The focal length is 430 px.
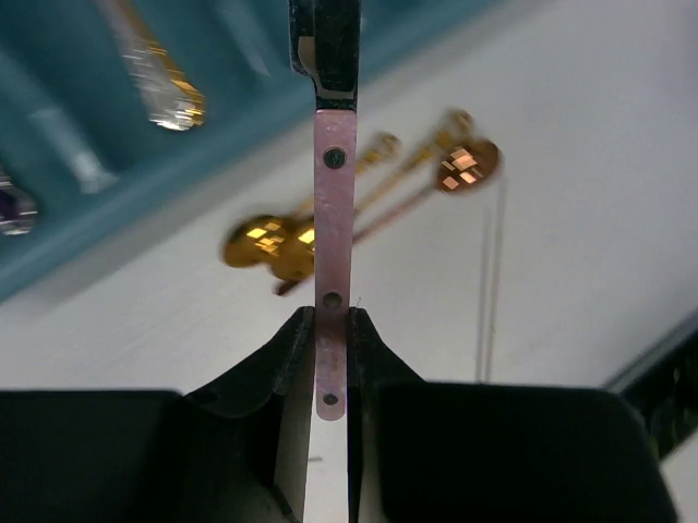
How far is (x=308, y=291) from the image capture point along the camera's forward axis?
342 mm

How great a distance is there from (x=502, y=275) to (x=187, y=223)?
0.885 ft

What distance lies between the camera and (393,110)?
0.332 m

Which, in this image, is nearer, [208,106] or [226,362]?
[208,106]

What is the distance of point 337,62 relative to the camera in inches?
4.01

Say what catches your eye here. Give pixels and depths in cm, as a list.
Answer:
- flat pink-handled utensil (335, 196): 11.9 cm
- copper spoon (469, 163): 34.8 cm

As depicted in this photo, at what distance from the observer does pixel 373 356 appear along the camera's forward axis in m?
0.097

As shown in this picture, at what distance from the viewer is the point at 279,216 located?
32.2cm

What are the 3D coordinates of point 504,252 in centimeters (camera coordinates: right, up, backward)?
(14.2, 1.4, -38.0)

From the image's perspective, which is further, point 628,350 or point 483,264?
point 628,350

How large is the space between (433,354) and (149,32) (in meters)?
0.326

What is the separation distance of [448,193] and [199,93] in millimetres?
205

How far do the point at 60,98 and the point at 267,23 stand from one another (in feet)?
0.442

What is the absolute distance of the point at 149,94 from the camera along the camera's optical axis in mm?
278

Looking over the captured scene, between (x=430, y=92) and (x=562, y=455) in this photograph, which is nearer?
(x=562, y=455)

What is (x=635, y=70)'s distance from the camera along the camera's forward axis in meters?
0.379

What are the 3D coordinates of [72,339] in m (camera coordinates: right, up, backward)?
(-0.196, -0.051, -0.304)

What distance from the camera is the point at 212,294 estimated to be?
12.73 inches
